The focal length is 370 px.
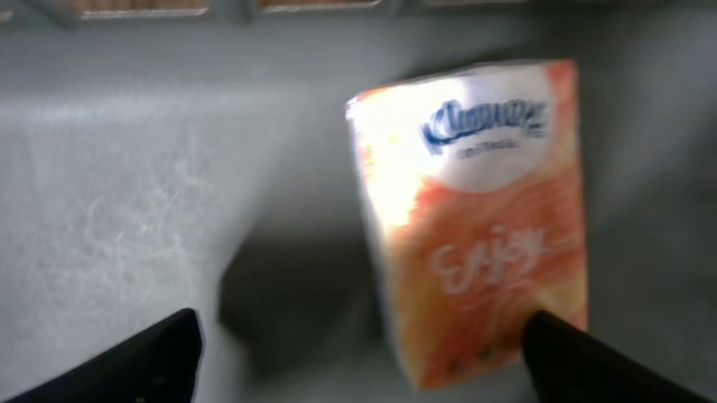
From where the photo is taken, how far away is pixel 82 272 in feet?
0.327

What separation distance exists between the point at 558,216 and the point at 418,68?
5.4cm

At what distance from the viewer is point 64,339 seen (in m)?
0.102

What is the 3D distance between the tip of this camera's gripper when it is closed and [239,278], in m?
0.038

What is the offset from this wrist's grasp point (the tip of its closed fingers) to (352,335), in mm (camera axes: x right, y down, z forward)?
(-2, 8, 19)

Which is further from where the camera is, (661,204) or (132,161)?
(661,204)

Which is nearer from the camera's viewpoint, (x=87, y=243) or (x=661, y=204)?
(x=87, y=243)

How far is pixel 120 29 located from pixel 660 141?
0.530ft

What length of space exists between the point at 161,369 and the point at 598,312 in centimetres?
13.5

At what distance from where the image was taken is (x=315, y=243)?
0.354 feet

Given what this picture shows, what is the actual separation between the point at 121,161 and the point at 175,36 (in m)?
0.036

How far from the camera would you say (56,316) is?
0.101m

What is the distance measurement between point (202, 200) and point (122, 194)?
0.067 ft

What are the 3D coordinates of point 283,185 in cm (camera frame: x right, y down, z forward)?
(-2.2, -0.5, 10.4)

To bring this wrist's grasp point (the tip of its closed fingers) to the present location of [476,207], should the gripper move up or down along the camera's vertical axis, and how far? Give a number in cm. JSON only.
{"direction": "up", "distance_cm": 3.2}

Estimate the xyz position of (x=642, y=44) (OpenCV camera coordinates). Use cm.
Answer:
(8.5, -4.8, 10.8)

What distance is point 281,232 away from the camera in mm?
106

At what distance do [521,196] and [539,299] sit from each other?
1.08 inches

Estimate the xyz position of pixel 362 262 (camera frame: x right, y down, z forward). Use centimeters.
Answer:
(0.0, 1.8, 11.1)

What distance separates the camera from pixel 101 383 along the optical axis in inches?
2.48

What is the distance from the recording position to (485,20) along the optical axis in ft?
0.321

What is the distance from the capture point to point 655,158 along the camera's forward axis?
11.8 cm

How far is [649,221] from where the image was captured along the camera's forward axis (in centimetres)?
12.2

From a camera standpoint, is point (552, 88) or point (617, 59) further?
point (617, 59)

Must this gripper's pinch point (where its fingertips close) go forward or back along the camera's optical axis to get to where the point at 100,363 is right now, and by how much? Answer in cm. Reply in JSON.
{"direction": "back", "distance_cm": 2.9}
